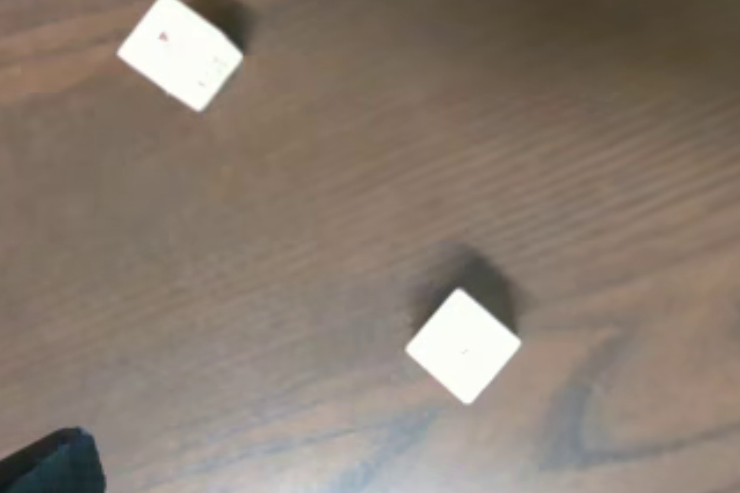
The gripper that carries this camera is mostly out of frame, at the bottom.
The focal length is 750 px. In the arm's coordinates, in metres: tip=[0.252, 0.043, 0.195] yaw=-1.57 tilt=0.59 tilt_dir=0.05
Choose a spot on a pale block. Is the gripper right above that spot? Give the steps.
Pale block: at (461, 348)
Where the gripper would land: (475, 385)
Gap right in the image ≈ -0.005 m
Gap up in the image ≈ 0.014 m
Image right, in the arm's axes = (cos(yaw), sin(yaw)) = (cos(-1.57), sin(-1.57)) = (0.001, -1.000)
Image up, in the arm's axes = (-sin(yaw), cos(yaw)) = (1.000, 0.001)
Move = gap right * image right + gap up * image up = -0.005 * (0.001, -1.000) + 0.014 * (1.000, 0.001) = (0.014, 0.005) m
Goal = tip + move = (0.252, 0.043) + (0.014, 0.005) = (0.266, 0.048) m
Length of the move = sqrt(0.014^2 + 0.005^2) = 0.015 m
Lined up (within 0.02 m)? 0.015 < 0.02, so yes
